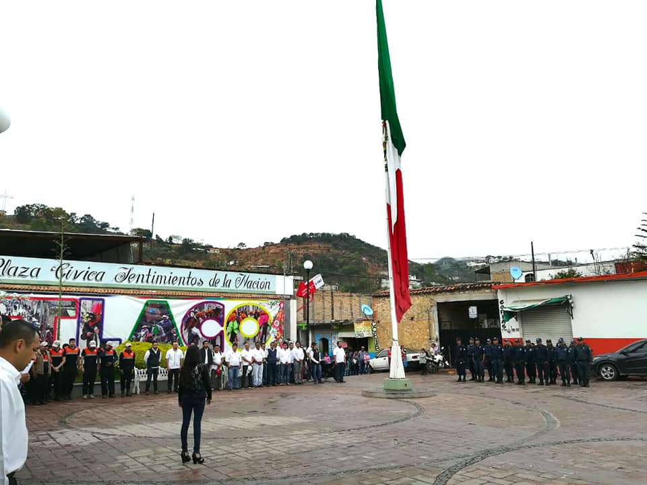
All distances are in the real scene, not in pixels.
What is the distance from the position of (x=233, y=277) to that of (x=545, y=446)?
15762 mm

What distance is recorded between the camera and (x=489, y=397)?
47.1 feet

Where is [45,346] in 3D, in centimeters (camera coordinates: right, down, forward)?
(-832, 312, 1494)

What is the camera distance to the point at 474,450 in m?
7.09

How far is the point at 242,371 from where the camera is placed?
62.3ft

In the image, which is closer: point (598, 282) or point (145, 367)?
point (145, 367)

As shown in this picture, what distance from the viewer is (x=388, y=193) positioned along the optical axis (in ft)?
50.8

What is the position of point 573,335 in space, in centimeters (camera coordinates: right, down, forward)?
(1131, 420, 2259)

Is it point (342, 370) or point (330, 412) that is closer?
point (330, 412)

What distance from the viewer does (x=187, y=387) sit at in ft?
21.7

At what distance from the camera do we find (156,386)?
56.5 ft

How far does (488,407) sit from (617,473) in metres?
6.37

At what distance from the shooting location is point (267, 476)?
589cm

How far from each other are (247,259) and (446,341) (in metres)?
45.1

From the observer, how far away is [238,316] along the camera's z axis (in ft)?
68.5

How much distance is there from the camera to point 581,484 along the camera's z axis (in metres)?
5.29

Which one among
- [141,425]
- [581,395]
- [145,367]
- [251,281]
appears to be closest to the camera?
[141,425]

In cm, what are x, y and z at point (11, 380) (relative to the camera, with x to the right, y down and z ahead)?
(-153, 68, 245)

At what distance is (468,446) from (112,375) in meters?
12.5

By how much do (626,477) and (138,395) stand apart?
14525 millimetres

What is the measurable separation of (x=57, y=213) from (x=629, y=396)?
49.1 meters

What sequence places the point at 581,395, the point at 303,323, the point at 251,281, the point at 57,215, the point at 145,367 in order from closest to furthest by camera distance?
the point at 581,395 → the point at 145,367 → the point at 251,281 → the point at 303,323 → the point at 57,215
